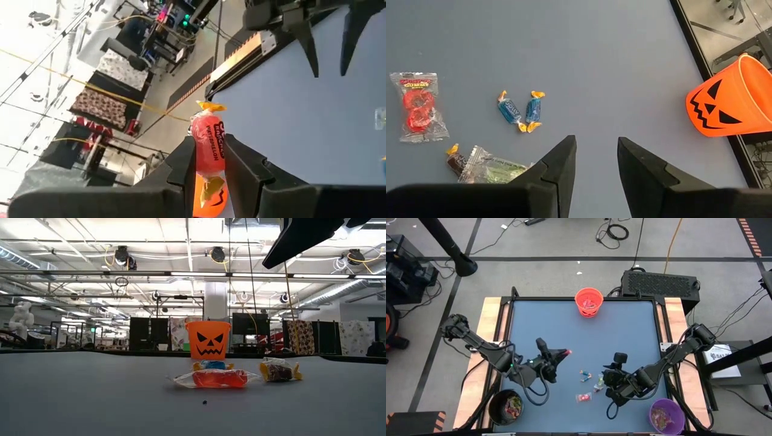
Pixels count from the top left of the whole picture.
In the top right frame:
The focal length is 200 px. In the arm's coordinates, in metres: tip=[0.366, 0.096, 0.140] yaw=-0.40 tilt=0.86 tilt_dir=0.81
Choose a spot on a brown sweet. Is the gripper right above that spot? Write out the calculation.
Brown sweet: at (457, 158)
Spot straight below the gripper: (541, 173)
Error right in the picture ≈ -0.091 m
Error up in the picture ≈ 0.008 m
Picture right, in the arm's axes = (cos(yaw), sin(yaw)) = (cos(-0.40), sin(-0.40)) = (0.921, -0.389)
Picture up, in the arm's axes = (-sin(yaw), cos(yaw)) = (0.389, 0.921)
Move = error right · picture right + error up · picture up = -0.091 · (0.921, -0.389) + 0.008 · (0.389, 0.921) = (-0.081, 0.043) m
Goal = tip + move = (0.366, 0.096) + (-0.081, 0.043) = (0.285, 0.139) m
Length of the move = √((-0.081)² + 0.043²) = 0.092 m
Lined up (within 0.02 m)? 0.092 ≥ 0.02, so no
